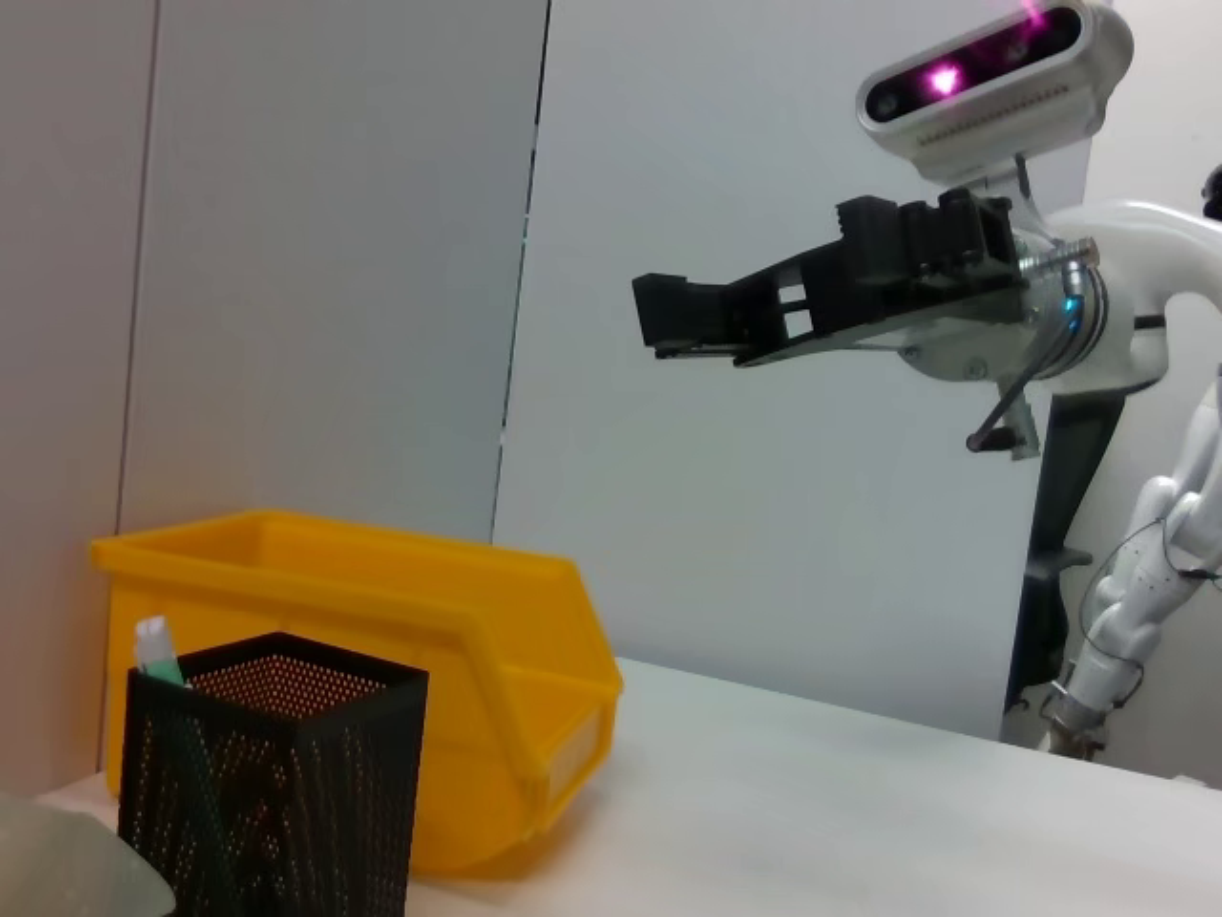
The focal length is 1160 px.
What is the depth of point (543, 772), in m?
0.476
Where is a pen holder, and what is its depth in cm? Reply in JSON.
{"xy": [270, 772], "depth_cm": 35.9}
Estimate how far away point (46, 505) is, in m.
0.514
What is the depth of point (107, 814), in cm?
52.4
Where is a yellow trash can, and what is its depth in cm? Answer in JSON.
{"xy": [510, 725], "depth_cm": 47.4}
